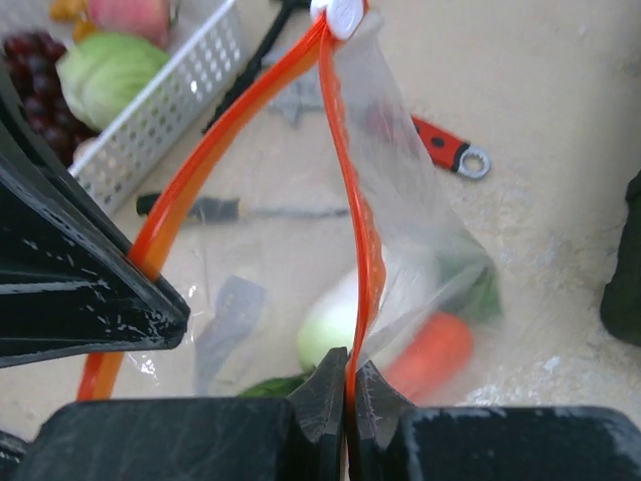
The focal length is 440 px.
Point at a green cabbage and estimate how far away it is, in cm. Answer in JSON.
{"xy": [111, 64], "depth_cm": 37.1}
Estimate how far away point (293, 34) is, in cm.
47.5
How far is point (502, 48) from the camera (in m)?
0.46
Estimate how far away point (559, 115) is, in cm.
43.7
